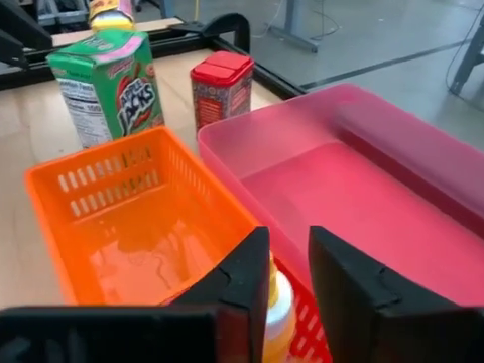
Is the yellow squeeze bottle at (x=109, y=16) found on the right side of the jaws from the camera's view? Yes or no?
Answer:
No
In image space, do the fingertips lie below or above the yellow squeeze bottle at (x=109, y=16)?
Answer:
Below
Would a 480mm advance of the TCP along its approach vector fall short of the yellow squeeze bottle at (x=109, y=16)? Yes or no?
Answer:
No
